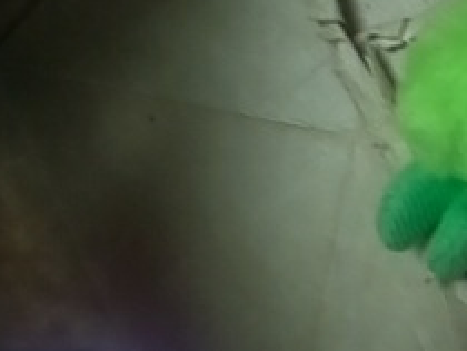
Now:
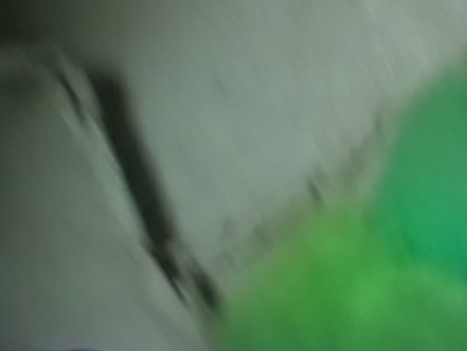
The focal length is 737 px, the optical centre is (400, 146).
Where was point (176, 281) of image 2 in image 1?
[365, 57]
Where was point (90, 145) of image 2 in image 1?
out of view
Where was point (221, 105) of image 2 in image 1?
out of view
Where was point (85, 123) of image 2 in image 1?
out of view
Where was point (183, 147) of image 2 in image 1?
out of view
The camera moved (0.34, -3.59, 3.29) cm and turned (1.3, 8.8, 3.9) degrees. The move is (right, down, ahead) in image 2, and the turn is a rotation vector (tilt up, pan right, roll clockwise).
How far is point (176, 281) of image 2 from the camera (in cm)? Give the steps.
In image 1: (365, 57)
Lens distortion: small
With the camera's turn undone = (365, 57) rotated by (-1.3, -8.8, -3.9) degrees = (245, 79)
Disparity in y = 79 - 281 = -202 px
Pixels from centre = 79 - 146 = -67 px
Depth = (focal length * move down - pixels from centre * move ahead) / disparity = (737 * (-3.59) - (-67) * 3.29) / (-202) = (-2645.83 - (-220.43)) / (-202) = -2425.4 / (-202) = 12.0 cm
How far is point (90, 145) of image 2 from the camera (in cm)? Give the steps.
In image 1: out of view, so can't triangulate
Depth: about 12.4 cm
